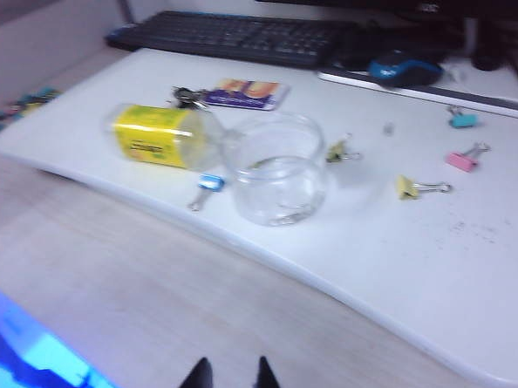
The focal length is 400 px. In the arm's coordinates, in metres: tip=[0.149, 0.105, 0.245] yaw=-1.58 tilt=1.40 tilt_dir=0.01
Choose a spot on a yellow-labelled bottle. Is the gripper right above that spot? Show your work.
Yellow-labelled bottle: pixel (156, 134)
Spot straight below the gripper: below the picture
Offset right in the picture ~ -0.142 m
Offset up in the picture ~ 0.332 m
Picture right, in the arm's axes = (cos(yaw), sin(yaw)) = (cos(-1.58), sin(-1.58)) = (-0.009, -1.000)
Picture up, in the arm's axes = (-sin(yaw), cos(yaw)) = (1.000, -0.009)
Move = offset right * picture right + offset up * picture up = -0.142 * (-0.009, -1.000) + 0.332 * (1.000, -0.009) = (0.333, 0.139) m
Goal = tip + move = (0.149, 0.105) + (0.333, 0.139) = (0.482, 0.244) m
Length of the move = sqrt(0.333**2 + 0.139**2) = 0.361 m
Lined up (within 0.02 m)? 0.361 >= 0.02, so no
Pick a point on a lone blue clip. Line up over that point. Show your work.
Lone blue clip: pixel (209, 183)
Spot straight below the gripper: below the picture
Offset right in the picture ~ -0.087 m
Offset up in the picture ~ 0.294 m
Picture right, in the arm's axes = (cos(yaw), sin(yaw)) = (cos(-1.58), sin(-1.58)) = (-0.009, -1.000)
Picture up, in the arm's axes = (-sin(yaw), cos(yaw)) = (1.000, -0.009)
Move = offset right * picture right + offset up * picture up = -0.087 * (-0.009, -1.000) + 0.294 * (1.000, -0.009) = (0.295, 0.084) m
Goal = tip + move = (0.149, 0.105) + (0.295, 0.084) = (0.444, 0.189) m
Length of the move = sqrt(0.295**2 + 0.084**2) = 0.307 m
Lined up to begin with (within 0.02 m)? 0.307 >= 0.02, so no
